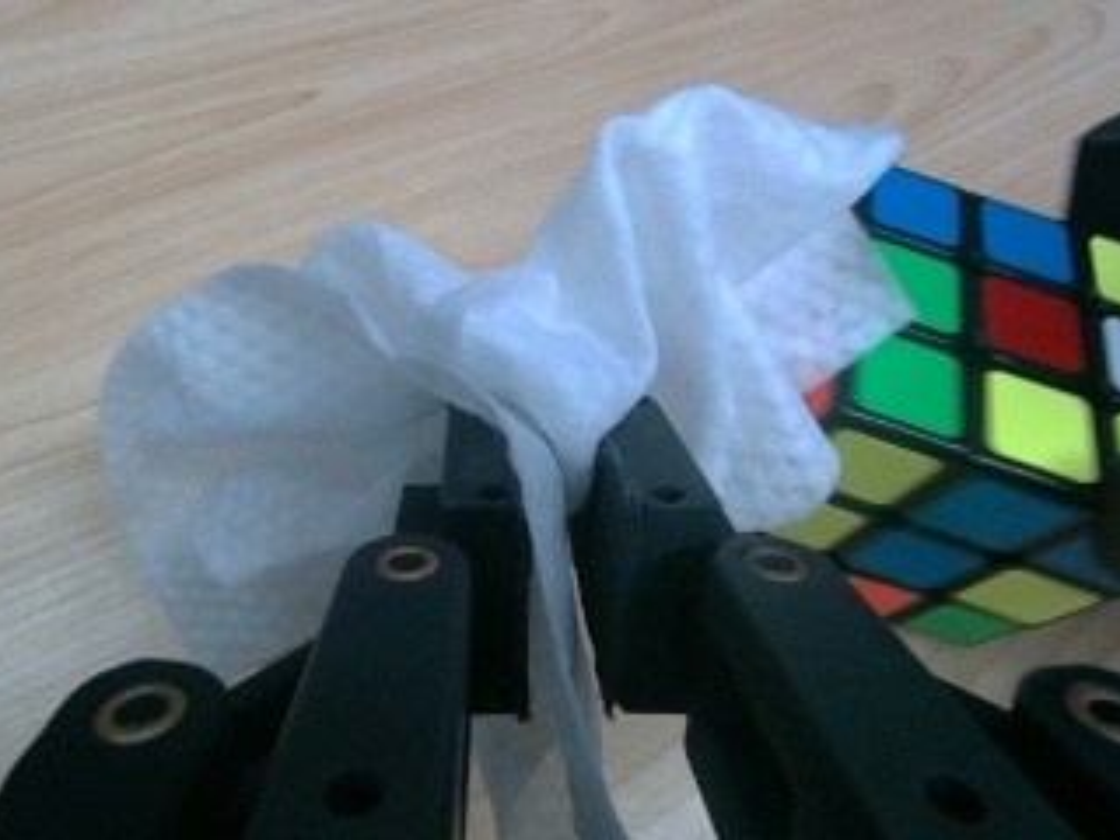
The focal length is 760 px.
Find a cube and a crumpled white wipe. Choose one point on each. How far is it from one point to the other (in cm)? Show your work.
Cube: pixel (999, 421), depth ≈ 10.2 cm
Crumpled white wipe: pixel (505, 334), depth ≈ 8.2 cm
Offset in the image plane ≈ 6.8 cm
Depth offset = 10.2 − 8.2 = 2.0 cm
Straight-line distance = √(offset in the image plane² + depth offset²) = √(6.8² + 2.0²) = 7.1 cm
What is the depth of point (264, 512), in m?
0.101
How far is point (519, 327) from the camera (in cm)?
8.3
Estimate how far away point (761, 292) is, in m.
0.089
